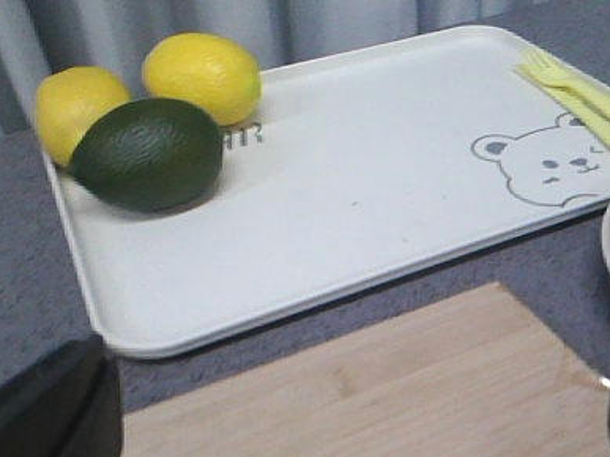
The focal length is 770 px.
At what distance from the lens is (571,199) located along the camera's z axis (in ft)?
1.473

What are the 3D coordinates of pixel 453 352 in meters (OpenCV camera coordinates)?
(0.066, 0.055, 0.341)

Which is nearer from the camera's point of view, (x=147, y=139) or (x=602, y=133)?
(x=147, y=139)

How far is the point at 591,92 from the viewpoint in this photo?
0.532 meters

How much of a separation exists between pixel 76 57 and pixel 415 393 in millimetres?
410

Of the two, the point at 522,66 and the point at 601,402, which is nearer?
the point at 601,402

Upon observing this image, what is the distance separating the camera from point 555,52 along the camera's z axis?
2.054 ft

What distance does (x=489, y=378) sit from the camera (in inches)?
12.84

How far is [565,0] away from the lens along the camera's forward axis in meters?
0.722

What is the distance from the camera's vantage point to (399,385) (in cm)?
32.9

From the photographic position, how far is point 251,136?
54.4 centimetres

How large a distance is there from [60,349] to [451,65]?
0.551m

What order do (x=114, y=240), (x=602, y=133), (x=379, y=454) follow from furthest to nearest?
(x=602, y=133)
(x=114, y=240)
(x=379, y=454)

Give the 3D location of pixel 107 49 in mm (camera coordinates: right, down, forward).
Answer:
(-148, -135, 596)

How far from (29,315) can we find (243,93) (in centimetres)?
20.0

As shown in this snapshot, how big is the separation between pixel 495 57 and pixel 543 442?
0.396m

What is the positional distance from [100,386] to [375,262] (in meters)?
0.319

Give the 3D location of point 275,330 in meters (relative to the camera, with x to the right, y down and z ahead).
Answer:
(-0.015, 0.050, 0.386)

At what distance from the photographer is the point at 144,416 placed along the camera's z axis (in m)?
0.329

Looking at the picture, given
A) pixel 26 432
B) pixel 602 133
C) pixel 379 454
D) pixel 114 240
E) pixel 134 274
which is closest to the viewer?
pixel 26 432

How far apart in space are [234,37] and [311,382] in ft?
1.192

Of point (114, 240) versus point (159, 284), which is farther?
point (114, 240)

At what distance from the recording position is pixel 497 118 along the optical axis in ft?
1.753
